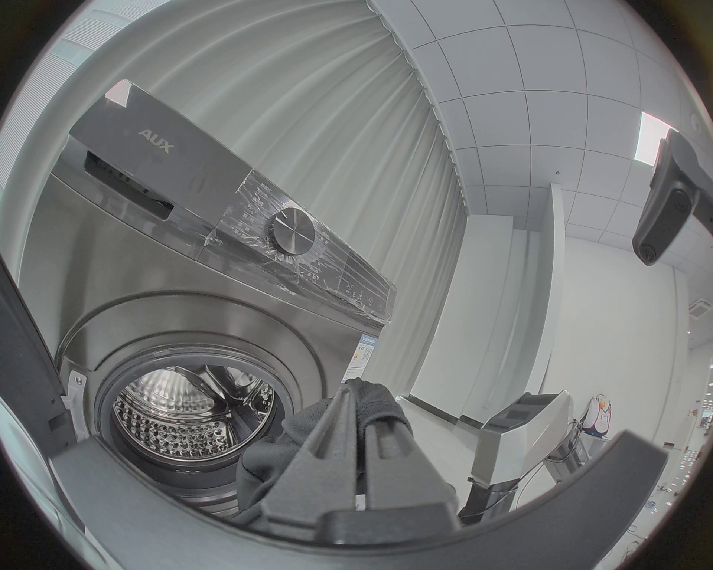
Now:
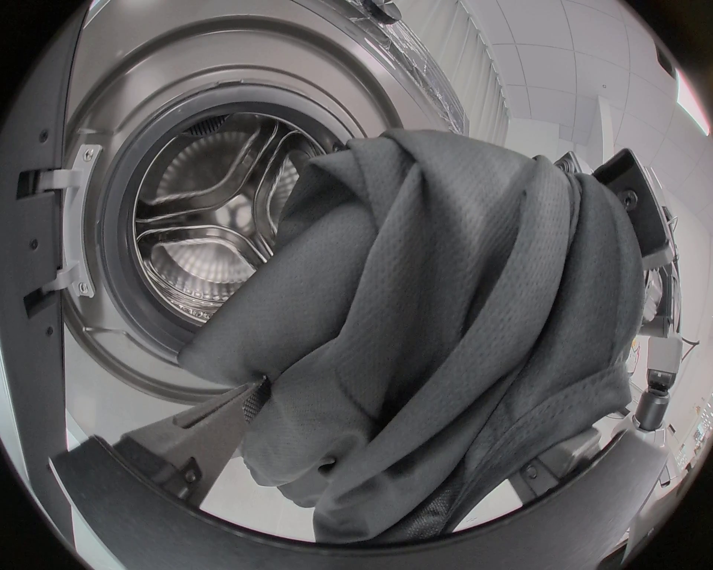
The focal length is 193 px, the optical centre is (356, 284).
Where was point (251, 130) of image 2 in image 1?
hidden
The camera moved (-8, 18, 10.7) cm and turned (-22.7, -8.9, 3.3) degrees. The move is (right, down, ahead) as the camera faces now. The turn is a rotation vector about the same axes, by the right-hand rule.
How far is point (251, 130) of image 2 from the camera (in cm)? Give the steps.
Match in image 1: hidden, so can't triangulate
Estimated depth ~ 31.8 cm
